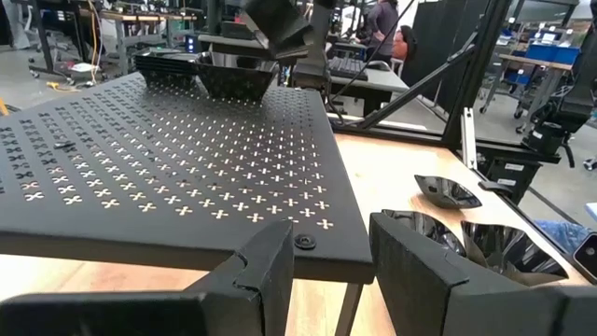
Query: Tell me: the point at (273,183) or the point at (313,272), which is nearer the camera? Reply in plain English.
Result: For the point at (273,183) versus the point at (313,272), closer to the camera is the point at (313,272).
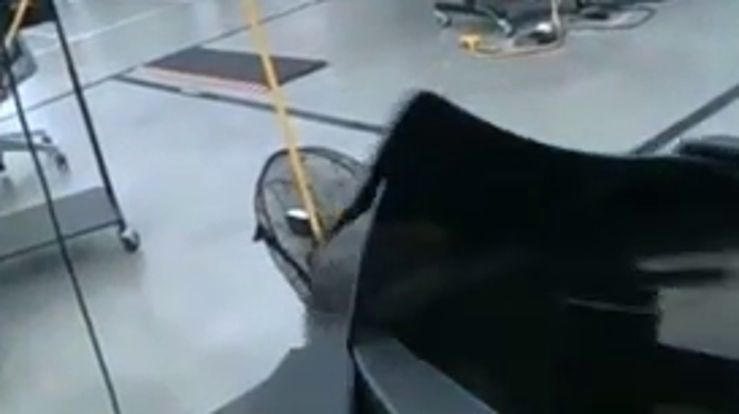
Query: Tell me: the point at (434,17) or the point at (250,242), which is nearer the camera? Reply in plain English.
Result: For the point at (434,17) versus the point at (250,242), closer to the camera is the point at (250,242).
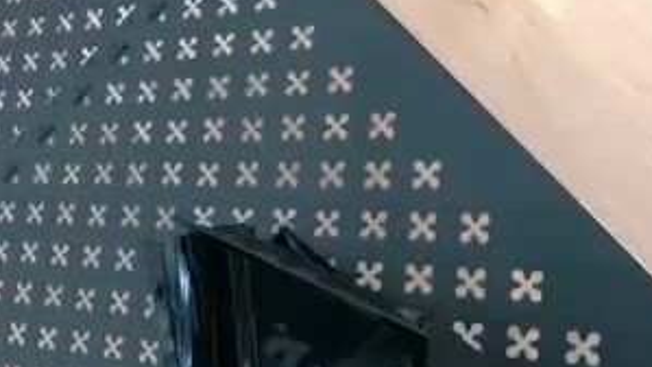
Query: Tell me: the point at (75,298) or the point at (589,186), which is nearer the camera? Reply in plain English.
Result: For the point at (75,298) versus the point at (589,186), closer to the camera is the point at (75,298).
